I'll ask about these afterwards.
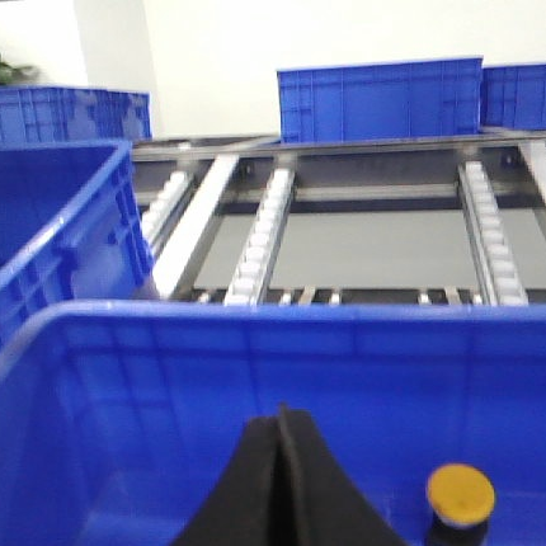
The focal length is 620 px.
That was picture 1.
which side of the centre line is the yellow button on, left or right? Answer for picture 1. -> Right
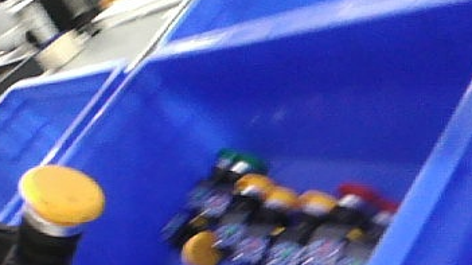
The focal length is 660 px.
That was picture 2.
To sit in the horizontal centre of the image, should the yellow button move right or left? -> Right
